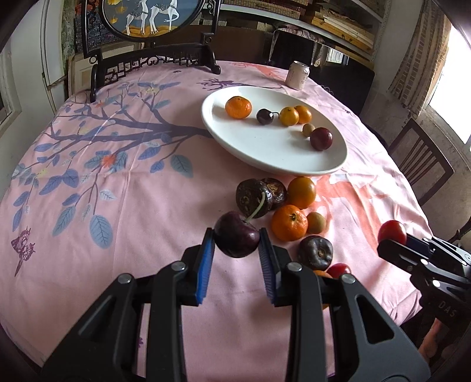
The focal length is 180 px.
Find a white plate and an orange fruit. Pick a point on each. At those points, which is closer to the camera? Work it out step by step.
White plate: at (273, 147), depth ≈ 26.6 cm
Orange fruit: at (288, 219), depth ≈ 16.8 cm
Depths: 16.8 < 26.6
Answer: orange fruit
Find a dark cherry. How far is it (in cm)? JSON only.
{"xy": [321, 137], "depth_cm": 26.7}
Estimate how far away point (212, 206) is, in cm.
19.5
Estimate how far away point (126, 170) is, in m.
0.202
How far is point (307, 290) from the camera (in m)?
0.062
